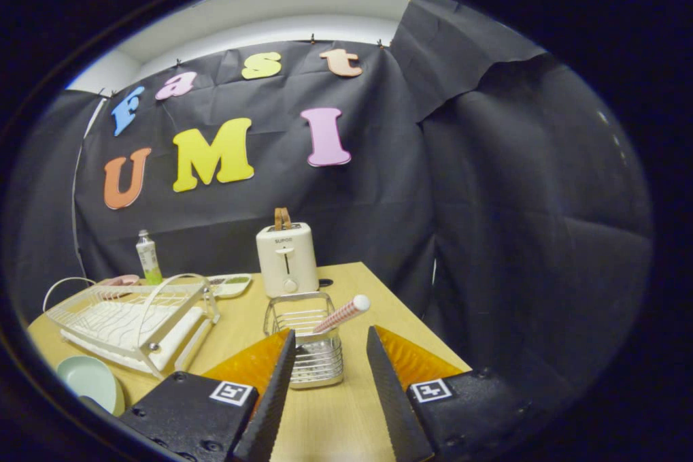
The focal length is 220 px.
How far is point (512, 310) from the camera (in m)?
0.433
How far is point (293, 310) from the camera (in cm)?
41.9
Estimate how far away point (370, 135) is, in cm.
76.9
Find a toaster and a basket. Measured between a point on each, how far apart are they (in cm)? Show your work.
Toaster: at (285, 245), depth ≈ 44.2 cm
Basket: at (317, 369), depth ≈ 19.7 cm
Difference across the image ≈ 17.2 cm
Depth difference = 44.2 - 19.7 = 24.5 cm
Total distance = sqrt(difference across the image^2 + depth difference^2) = sqrt(17.2^2 + 24.5^2) = 29.9 cm
